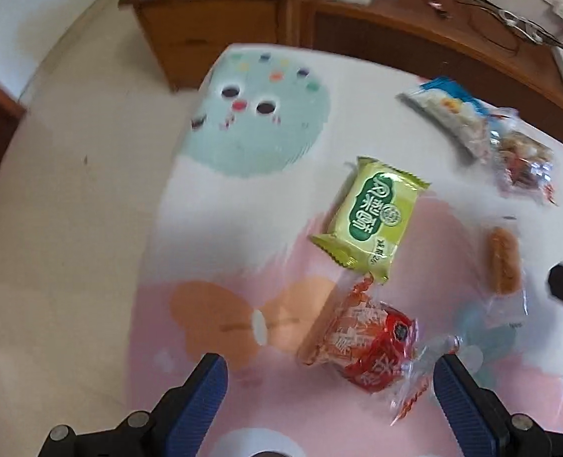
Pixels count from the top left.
What's the distance to the point at x=191, y=222 from the camera position? [centimetres] Just the number. 19.2
Depth to the point at x=268, y=169, please. [centimetres] Just the number. 19.8
Distance from the point at x=124, y=68 to the point at x=271, y=183? [centimetres] Just the number. 136.3
Work out how far the point at x=124, y=68 is from the camera's viewpoint. [centimetres] Just the number. 111.6
What's the distance from my viewpoint to the point at x=271, y=183? [centimetres] Just the number. 19.5
what's the real distance the point at x=186, y=304 to the point at x=268, y=169
[centimetres] Just the number. 9.9
